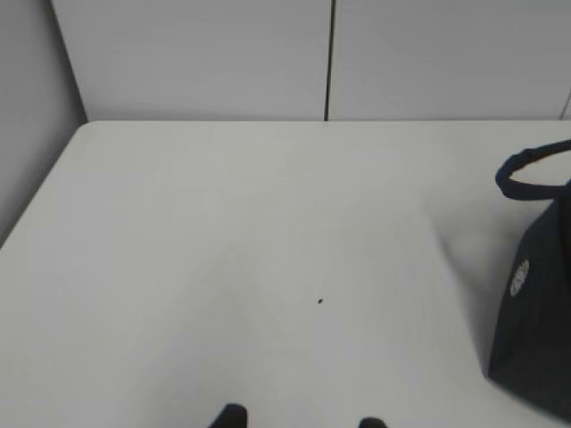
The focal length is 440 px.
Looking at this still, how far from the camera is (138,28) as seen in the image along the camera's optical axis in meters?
0.56

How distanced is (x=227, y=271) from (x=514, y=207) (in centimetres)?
33.4

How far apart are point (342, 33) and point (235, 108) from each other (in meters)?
0.18

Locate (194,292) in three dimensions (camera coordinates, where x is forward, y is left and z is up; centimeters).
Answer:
(42.1, 8.9, -8.6)

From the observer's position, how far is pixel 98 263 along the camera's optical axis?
0.44 m

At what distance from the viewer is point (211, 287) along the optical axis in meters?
0.42

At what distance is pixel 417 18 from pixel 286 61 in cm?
17.2

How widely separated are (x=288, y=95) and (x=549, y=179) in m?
0.35

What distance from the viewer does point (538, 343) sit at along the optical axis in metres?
0.31

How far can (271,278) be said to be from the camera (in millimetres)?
433

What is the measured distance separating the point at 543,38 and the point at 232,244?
1.571ft

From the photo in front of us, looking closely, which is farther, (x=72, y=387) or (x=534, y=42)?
(x=534, y=42)

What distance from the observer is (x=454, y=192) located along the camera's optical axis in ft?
1.72

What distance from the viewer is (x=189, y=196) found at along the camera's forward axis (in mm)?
512

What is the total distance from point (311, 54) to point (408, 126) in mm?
167

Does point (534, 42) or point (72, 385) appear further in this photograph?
point (534, 42)

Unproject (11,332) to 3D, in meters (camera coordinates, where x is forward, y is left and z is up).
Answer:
(0.389, 0.244, -0.115)

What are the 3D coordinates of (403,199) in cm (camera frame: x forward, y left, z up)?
(51.6, -13.6, 0.3)

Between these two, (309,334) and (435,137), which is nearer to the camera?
(309,334)

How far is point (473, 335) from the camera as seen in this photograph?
0.39m

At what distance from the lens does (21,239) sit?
18.26 inches
